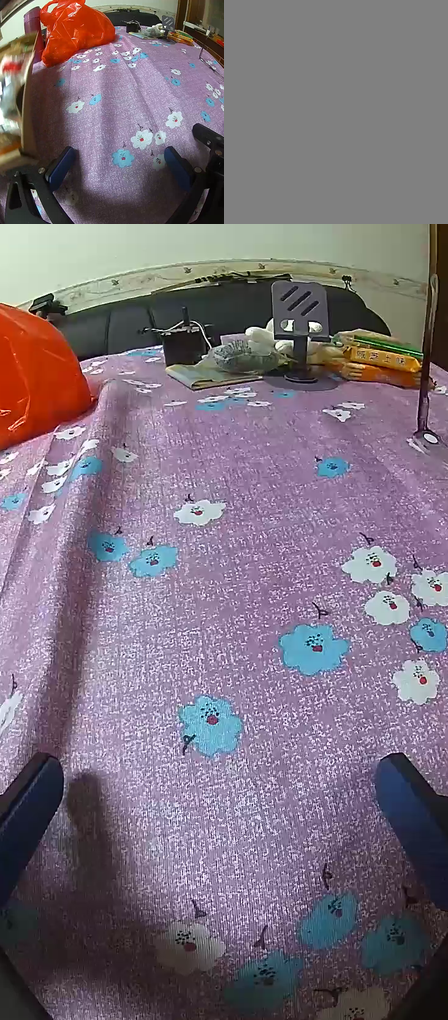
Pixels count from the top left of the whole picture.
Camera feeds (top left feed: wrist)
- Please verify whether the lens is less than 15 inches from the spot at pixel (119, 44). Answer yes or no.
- Yes.
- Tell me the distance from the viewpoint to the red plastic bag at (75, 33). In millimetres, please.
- 219 millimetres.
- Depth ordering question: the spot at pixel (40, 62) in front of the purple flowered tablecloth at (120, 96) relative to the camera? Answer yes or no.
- No.
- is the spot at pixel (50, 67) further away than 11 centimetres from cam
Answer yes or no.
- Yes.
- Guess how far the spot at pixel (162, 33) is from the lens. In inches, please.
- 12.9 inches.
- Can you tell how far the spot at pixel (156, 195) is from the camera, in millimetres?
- 76 millimetres.
